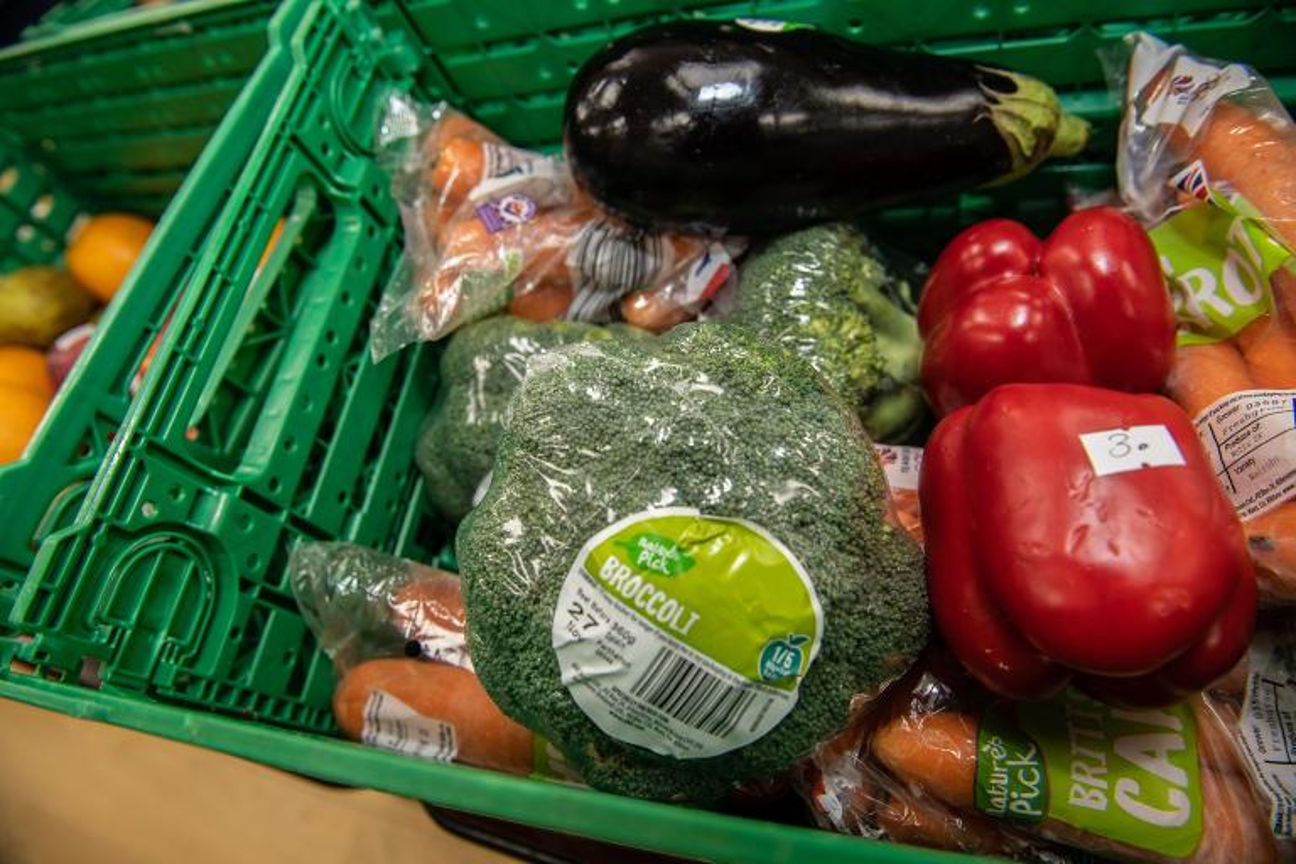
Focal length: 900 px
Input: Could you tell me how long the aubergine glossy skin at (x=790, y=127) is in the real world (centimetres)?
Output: Roughly 20.5 centimetres
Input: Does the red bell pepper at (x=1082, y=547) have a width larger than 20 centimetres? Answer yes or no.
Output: No
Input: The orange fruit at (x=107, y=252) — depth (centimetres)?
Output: Roughly 57.1 centimetres
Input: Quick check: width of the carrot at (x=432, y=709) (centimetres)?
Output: Roughly 3.0 centimetres
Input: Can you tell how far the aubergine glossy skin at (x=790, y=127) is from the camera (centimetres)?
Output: Roughly 36.4 centimetres
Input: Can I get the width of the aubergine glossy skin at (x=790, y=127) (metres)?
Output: Roughly 0.081 metres
